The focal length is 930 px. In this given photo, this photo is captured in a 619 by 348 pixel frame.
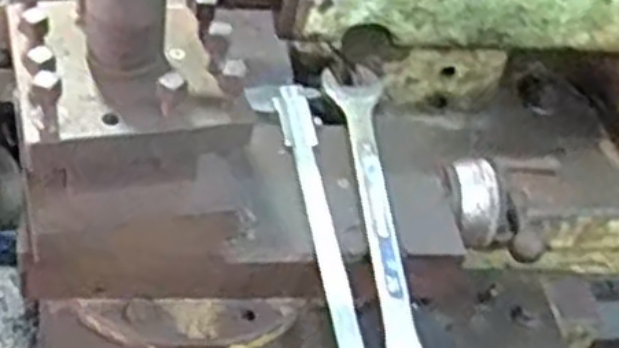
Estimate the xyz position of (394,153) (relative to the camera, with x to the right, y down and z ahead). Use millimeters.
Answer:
(68, -17, 761)

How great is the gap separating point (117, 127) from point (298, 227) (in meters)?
0.171

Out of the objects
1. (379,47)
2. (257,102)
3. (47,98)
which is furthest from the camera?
(379,47)

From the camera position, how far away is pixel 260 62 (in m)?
0.915

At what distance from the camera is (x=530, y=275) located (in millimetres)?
848

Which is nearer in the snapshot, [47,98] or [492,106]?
[47,98]

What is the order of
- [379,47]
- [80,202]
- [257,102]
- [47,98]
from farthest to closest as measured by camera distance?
[379,47] → [257,102] → [80,202] → [47,98]

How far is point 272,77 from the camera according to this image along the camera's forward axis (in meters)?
0.918

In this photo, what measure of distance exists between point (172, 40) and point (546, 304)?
408mm

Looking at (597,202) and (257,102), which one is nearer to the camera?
(257,102)

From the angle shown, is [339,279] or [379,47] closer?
[339,279]

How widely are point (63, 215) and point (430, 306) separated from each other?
1.079 feet

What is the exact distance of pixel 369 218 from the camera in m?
0.680

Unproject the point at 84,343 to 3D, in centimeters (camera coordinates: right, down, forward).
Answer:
(-15.9, 11.9, 65.4)

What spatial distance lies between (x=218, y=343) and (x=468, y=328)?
23.2 cm

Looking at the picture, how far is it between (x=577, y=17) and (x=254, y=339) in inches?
15.34

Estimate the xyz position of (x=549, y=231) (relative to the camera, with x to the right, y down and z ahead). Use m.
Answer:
(0.213, 0.051, 0.854)

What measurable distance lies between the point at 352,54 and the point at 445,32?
0.089 m

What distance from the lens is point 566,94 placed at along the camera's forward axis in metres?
0.929

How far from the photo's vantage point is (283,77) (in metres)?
0.915

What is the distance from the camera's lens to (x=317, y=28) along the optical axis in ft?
2.576

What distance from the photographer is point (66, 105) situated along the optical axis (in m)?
0.558

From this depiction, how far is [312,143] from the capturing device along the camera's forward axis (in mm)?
730
